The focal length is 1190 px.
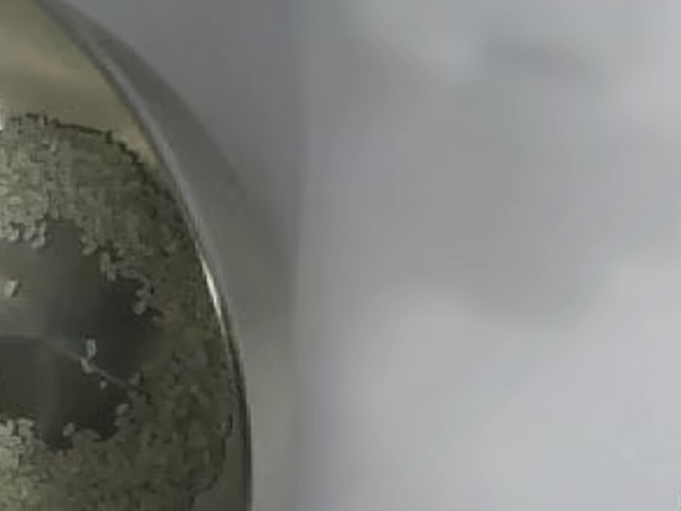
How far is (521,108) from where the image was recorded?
0.855 feet

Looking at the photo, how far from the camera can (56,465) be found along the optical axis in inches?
11.55

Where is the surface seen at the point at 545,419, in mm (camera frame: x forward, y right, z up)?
(260, 44, -35)

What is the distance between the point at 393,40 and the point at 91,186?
0.082 meters

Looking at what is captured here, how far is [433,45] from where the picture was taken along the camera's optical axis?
0.266 meters

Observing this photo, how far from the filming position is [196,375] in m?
0.283

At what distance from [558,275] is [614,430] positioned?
35 millimetres

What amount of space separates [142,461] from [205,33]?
10.4 centimetres

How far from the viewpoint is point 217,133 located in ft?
0.925

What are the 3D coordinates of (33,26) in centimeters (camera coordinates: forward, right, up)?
(27.7, -7.2, 5.4)

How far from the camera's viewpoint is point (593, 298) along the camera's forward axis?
25.7 centimetres

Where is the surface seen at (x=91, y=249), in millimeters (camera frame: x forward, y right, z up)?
(290, -61, 1)

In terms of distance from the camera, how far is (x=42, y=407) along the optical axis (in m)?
0.295

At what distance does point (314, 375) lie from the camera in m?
0.275

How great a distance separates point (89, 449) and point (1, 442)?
25 mm

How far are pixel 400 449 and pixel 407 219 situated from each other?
0.052m

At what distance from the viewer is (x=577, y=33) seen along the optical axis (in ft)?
0.842

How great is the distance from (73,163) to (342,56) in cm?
7.2
